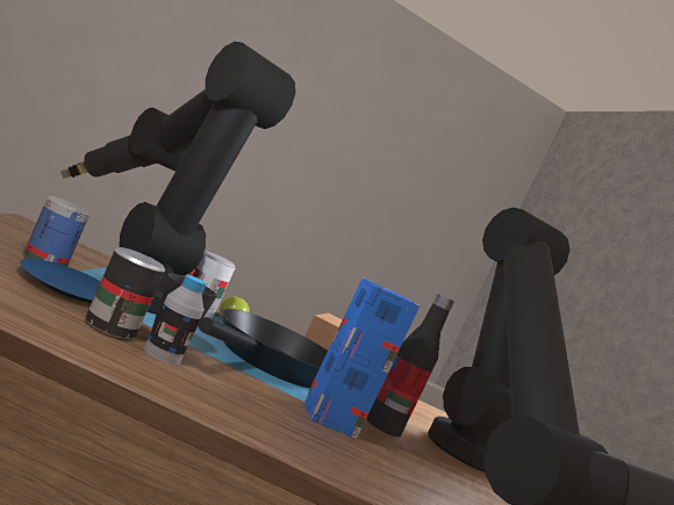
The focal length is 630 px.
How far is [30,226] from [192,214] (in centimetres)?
45.2

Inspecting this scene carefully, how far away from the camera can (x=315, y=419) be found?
872 millimetres

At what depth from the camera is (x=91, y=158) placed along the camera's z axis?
52.20 inches

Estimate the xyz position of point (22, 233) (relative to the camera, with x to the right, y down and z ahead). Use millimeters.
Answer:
(-607, -36, 1148)

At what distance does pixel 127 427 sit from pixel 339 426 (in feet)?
5.80

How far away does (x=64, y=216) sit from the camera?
978mm

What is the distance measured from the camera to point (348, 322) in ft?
2.96

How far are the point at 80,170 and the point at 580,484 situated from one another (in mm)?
1113

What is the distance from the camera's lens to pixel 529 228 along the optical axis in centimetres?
109.2

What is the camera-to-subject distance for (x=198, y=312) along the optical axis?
0.82 m

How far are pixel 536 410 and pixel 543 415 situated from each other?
1.2 centimetres

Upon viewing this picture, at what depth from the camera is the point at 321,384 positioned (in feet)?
2.93

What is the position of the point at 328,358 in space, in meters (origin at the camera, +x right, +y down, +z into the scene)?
(-0.014, 0.154, 0.918)

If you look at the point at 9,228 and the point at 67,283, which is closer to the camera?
the point at 67,283

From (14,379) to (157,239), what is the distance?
1696 millimetres

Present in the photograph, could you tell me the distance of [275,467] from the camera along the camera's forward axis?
68.1cm

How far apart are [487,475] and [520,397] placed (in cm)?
11.7

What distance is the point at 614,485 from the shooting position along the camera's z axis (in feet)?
2.37

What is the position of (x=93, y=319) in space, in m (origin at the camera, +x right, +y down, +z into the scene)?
(-0.323, 0.090, 0.800)
